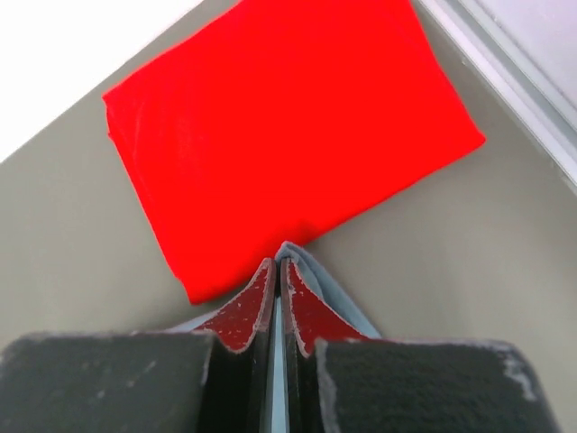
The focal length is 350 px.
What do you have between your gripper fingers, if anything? A piece of greyish-blue fabric is pinched between the fingertips.
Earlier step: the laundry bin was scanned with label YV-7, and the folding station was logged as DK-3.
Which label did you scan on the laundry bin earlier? YV-7
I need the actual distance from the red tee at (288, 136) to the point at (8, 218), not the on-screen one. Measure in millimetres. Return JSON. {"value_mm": 315}
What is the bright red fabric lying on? A grey surface
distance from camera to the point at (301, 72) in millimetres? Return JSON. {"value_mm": 271}
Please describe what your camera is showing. A gripper with dark red fingertips is over a grey surface, with a bright red piece of fabric and a greyish-blue one in view.
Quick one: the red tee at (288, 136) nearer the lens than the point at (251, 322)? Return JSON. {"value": false}
